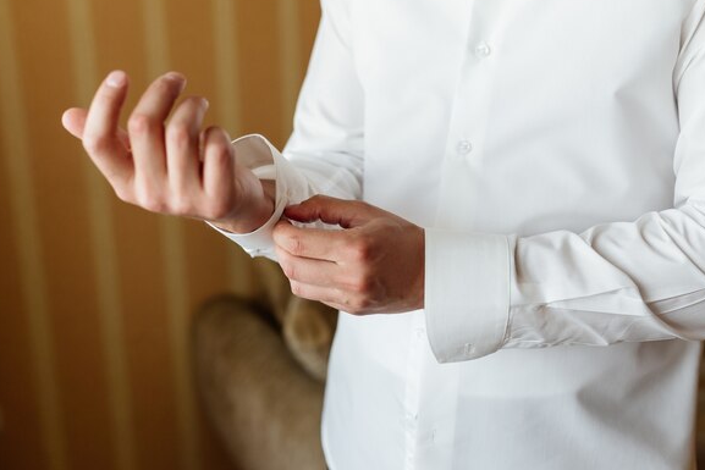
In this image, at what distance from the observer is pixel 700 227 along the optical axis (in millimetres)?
698

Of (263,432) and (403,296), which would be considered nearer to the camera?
(403,296)

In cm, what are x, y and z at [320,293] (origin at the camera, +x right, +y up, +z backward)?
(-3, -5, -70)

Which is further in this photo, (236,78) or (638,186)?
(236,78)

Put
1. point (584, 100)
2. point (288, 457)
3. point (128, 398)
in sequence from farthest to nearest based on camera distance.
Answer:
1. point (128, 398)
2. point (288, 457)
3. point (584, 100)

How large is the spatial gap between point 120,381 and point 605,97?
166cm

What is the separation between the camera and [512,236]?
738 millimetres

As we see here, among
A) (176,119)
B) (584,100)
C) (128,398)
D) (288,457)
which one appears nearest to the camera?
(176,119)

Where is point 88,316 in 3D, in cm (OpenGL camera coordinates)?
(-66, -20, -203)

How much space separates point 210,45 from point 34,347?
854mm

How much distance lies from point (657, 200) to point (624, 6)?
0.64 feet

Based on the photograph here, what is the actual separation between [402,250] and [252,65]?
4.93 feet

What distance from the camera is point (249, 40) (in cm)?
208

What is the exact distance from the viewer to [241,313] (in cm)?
216

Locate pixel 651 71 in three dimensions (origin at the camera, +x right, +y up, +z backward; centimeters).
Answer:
(29, 16, -77)

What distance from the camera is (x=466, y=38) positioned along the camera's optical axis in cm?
86

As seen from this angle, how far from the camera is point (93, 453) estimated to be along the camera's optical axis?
2127mm

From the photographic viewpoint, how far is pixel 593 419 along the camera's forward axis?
0.85m

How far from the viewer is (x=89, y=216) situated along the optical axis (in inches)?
77.4

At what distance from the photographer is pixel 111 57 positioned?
1896 mm

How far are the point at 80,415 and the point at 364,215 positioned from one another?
1.61 metres

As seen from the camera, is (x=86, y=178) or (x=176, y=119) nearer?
(x=176, y=119)

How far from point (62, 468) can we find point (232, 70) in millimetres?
1111
